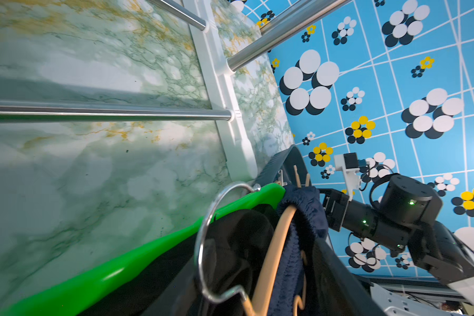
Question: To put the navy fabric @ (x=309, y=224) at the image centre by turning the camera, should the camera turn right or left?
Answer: Right

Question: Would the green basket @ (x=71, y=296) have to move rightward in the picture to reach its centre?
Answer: Yes

